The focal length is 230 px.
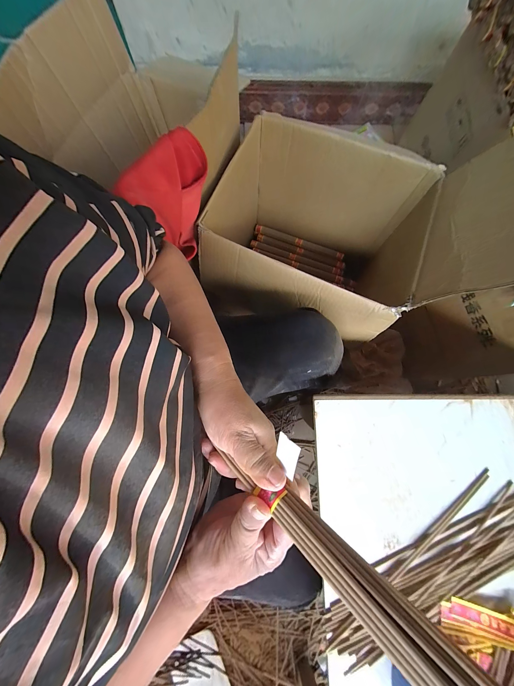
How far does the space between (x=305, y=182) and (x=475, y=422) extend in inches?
25.35

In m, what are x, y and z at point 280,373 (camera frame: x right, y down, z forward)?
(0.038, 0.049, 0.371)

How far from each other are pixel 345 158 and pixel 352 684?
96.9 cm

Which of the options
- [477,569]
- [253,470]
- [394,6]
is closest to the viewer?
[253,470]

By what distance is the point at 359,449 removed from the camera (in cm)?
34.1

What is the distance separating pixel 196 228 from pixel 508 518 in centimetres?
67.9

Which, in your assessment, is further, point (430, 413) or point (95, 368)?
point (430, 413)

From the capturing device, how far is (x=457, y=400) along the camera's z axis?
36.3 centimetres

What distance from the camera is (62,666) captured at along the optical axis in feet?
0.362

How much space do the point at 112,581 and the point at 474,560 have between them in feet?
1.453

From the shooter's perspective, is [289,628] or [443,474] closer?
[443,474]

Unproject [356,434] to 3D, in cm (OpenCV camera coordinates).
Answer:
(15.1, 13.8, 34.7)

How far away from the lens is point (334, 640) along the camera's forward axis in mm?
285

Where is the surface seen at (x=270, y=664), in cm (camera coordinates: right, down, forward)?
(3.5, 83.9, 59.7)

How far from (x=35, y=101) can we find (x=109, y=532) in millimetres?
773

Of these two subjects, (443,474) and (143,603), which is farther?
(443,474)

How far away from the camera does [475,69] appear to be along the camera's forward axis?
0.563m

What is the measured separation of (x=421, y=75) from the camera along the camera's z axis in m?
0.899

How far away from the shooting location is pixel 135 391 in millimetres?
147

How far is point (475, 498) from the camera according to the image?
331mm

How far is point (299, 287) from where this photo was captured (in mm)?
439

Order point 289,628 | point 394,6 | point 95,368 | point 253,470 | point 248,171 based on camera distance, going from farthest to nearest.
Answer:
point 394,6 > point 289,628 > point 248,171 > point 253,470 > point 95,368

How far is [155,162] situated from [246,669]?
3.751 ft
